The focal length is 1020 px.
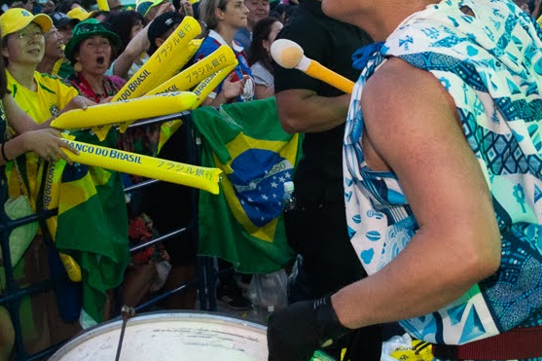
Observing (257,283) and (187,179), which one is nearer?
(187,179)

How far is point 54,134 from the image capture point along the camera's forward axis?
4.12 meters

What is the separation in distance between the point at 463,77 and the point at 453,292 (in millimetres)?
380

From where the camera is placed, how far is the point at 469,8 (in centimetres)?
197

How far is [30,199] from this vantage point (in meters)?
4.47

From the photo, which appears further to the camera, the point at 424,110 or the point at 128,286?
the point at 128,286

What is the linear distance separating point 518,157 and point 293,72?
223 cm

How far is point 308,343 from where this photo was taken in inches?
76.6

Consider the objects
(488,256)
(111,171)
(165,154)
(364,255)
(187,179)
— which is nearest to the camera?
(488,256)

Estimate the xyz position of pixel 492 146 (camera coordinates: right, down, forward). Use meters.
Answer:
(0.40, -0.06, 1.86)

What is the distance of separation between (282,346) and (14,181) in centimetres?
280

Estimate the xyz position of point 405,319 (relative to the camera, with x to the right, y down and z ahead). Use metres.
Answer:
(0.25, 0.26, 1.90)

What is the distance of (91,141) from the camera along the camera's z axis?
4570 millimetres

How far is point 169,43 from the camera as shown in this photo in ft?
14.7

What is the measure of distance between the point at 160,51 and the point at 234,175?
42.5 inches

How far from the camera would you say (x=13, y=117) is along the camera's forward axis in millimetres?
4485

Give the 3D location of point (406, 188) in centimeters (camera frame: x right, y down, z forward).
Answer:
(23, 1, 178)

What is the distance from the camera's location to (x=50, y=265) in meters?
4.53

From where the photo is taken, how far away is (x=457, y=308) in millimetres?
1926

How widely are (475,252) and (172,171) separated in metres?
2.25

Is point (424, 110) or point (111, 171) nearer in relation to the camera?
point (424, 110)

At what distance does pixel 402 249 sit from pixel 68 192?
2778 millimetres

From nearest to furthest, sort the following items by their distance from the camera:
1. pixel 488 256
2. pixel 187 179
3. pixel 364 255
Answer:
pixel 488 256
pixel 364 255
pixel 187 179
